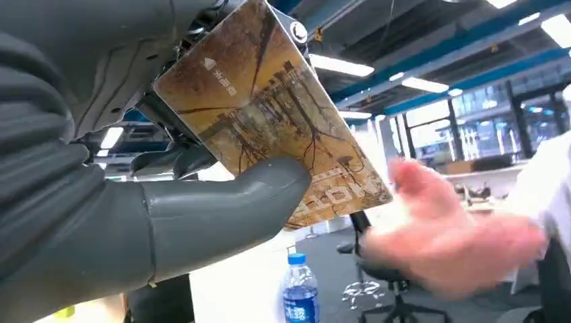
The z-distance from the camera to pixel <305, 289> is 53.8cm.
